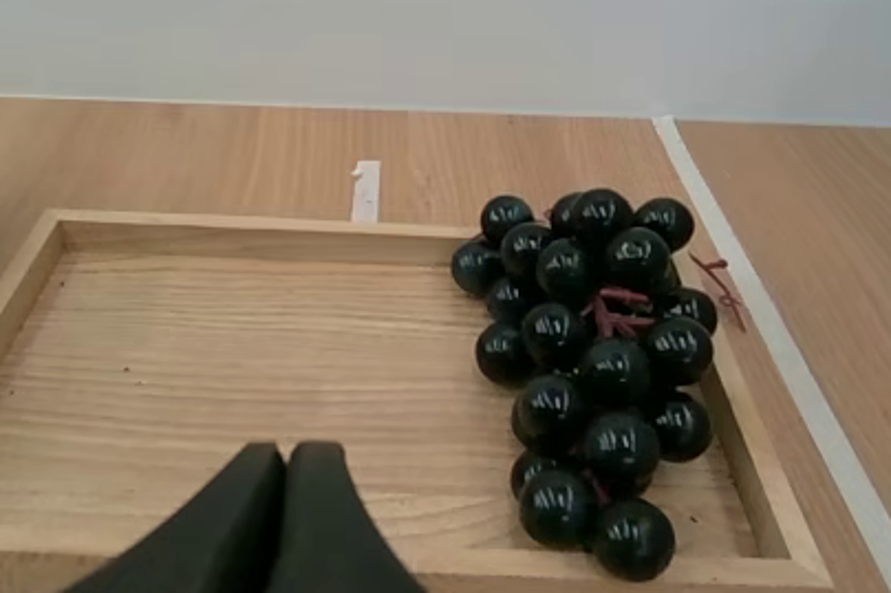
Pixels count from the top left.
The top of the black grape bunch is 6.4 cm above the table.
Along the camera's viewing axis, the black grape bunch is 27.8 cm out.
